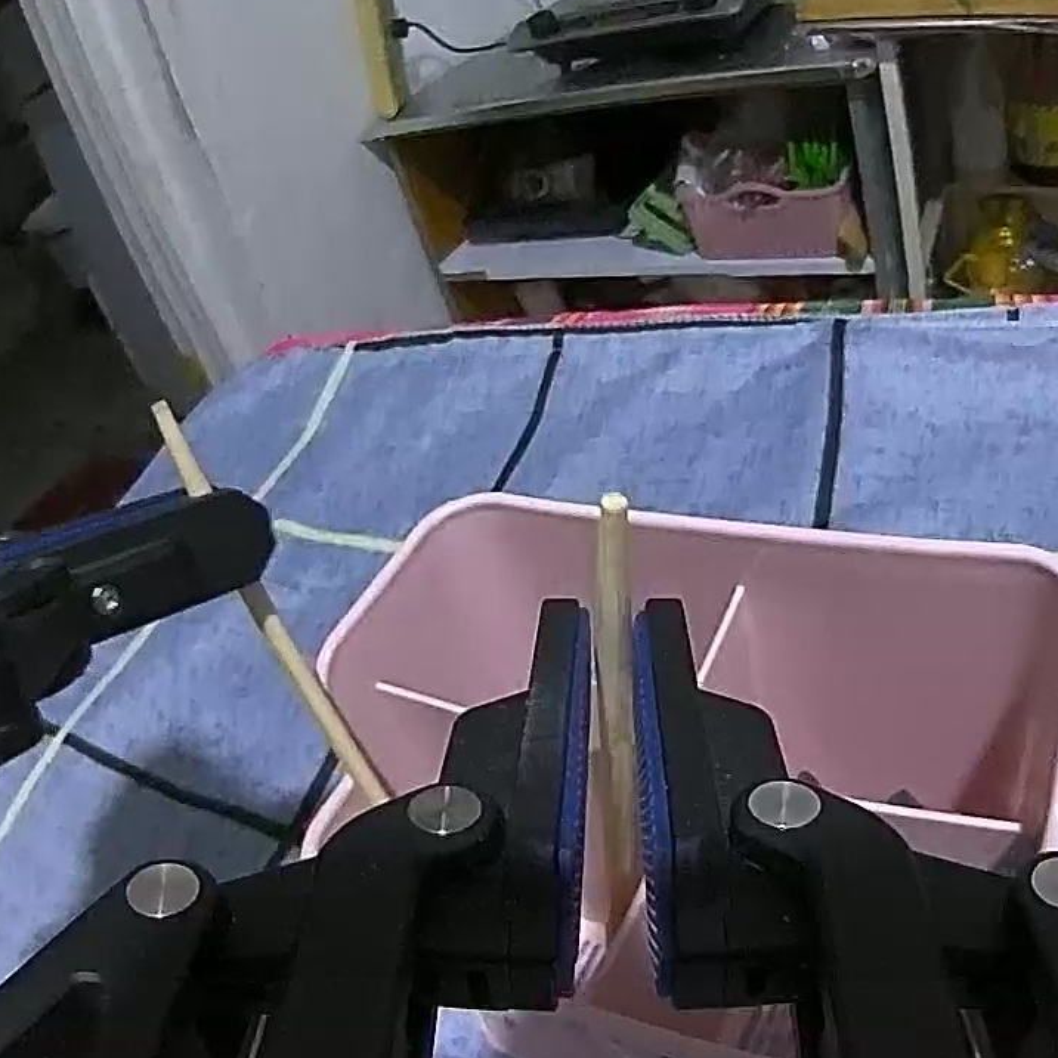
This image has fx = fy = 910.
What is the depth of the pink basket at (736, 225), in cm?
120.8
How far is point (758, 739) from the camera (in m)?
0.091
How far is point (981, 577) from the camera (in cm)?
16.1
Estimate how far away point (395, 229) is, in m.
1.370
